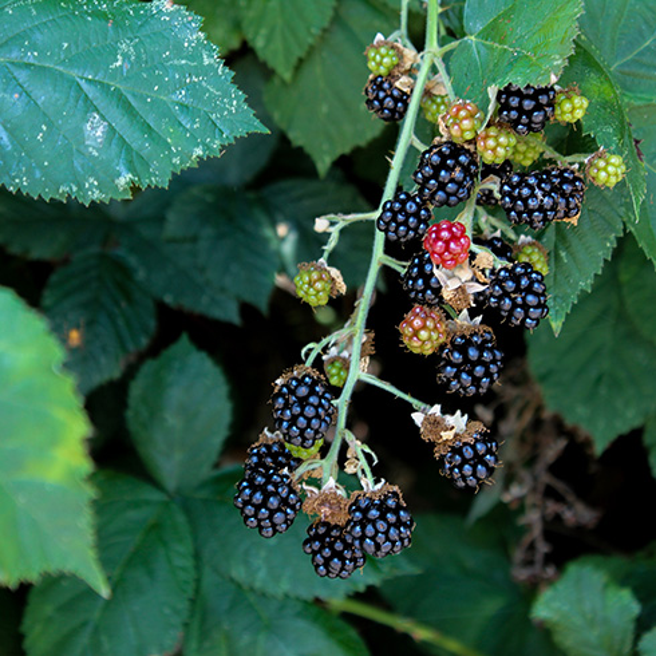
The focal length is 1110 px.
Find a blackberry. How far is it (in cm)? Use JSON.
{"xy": [303, 408], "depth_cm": 28.7}
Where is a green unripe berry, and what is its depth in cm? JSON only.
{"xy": [607, 170], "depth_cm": 28.8}
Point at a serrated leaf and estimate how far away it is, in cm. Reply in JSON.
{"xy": [268, 553], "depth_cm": 36.8}
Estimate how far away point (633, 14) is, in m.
0.33
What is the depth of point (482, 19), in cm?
30.6
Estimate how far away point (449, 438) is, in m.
0.29
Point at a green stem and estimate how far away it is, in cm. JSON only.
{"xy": [394, 391], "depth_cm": 29.7}
